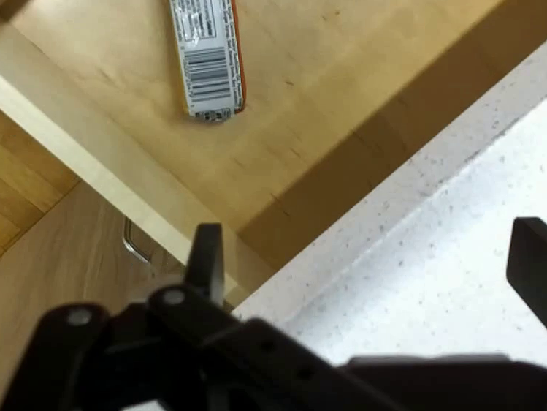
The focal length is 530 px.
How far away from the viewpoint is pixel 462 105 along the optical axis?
0.396m

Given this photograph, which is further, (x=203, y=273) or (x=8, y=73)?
(x=8, y=73)

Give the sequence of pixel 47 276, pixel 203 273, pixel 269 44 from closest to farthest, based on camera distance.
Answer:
pixel 203 273
pixel 269 44
pixel 47 276

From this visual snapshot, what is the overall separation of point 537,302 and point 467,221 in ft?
0.361

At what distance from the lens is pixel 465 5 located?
0.367m

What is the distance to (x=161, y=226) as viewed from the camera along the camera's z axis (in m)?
0.290

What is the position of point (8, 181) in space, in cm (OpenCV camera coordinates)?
(-52.5, -4.7, 104.7)

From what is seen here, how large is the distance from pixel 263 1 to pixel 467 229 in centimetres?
19.3

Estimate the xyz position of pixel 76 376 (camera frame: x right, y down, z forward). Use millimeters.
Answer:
(-33, 29, 90)

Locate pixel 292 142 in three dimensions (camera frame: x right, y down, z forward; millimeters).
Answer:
(14, -45, 382)

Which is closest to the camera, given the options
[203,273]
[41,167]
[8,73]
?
[203,273]

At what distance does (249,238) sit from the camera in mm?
406

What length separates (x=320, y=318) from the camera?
25.7 centimetres

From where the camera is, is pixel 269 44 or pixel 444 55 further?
pixel 444 55

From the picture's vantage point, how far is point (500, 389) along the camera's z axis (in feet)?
0.293

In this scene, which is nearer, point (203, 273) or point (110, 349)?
point (110, 349)

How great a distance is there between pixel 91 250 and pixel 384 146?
402 millimetres

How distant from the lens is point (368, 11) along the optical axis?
1.164 ft

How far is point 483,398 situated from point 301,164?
30.9 cm

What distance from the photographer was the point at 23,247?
924 mm

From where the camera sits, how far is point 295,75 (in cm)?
36.3

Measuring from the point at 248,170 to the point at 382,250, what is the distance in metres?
0.159

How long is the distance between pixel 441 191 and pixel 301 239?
18.3 cm
